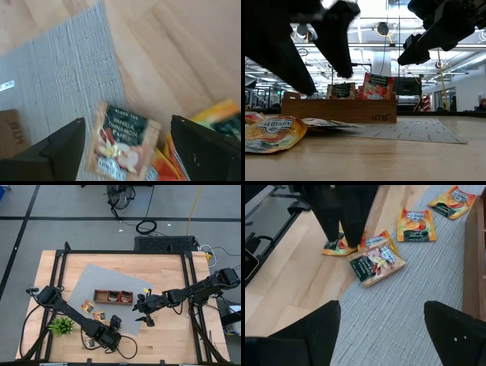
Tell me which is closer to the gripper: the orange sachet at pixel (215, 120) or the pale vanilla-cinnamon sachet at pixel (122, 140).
The pale vanilla-cinnamon sachet — that one's closer.
